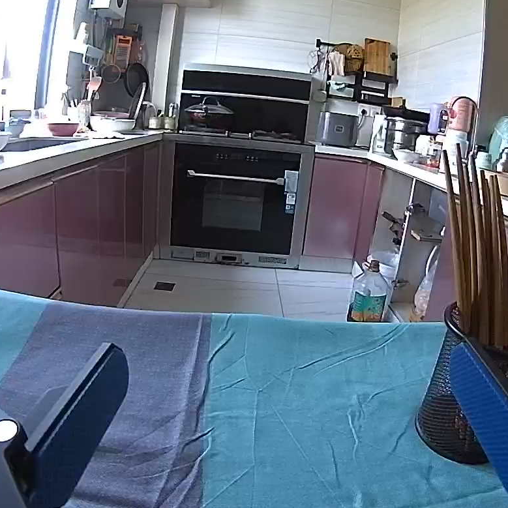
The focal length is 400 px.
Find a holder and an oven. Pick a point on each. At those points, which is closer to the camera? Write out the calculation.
Holder: pixel (443, 411), depth ≈ 23.1 cm
Oven: pixel (237, 201), depth ≈ 228.3 cm
Depths: 23.1 < 228.3
Answer: holder
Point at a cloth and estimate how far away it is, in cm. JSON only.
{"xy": [283, 494], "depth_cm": 18.3}
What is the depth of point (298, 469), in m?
0.20
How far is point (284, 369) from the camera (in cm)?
29.9
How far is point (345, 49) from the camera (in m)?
2.51
